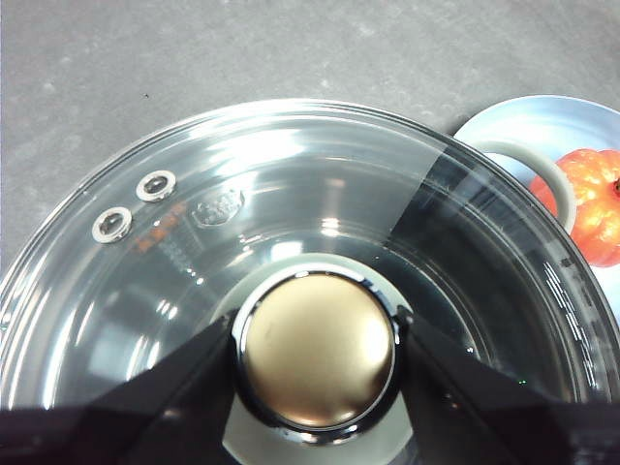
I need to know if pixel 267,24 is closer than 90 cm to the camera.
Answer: Yes.
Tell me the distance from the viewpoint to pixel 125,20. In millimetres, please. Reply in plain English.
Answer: Looking through the camera, pixel 125,20 is about 431 mm away.
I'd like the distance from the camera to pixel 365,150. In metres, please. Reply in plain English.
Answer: The z-distance from the camera to pixel 365,150 is 0.189 m.
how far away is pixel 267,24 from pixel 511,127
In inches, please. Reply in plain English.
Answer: In the real scene, pixel 511,127 and pixel 267,24 are separated by 9.7 in, point to point.
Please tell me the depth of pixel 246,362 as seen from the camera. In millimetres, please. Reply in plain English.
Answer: In this image, the depth of pixel 246,362 is roughly 105 mm.
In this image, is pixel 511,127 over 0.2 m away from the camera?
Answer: Yes.
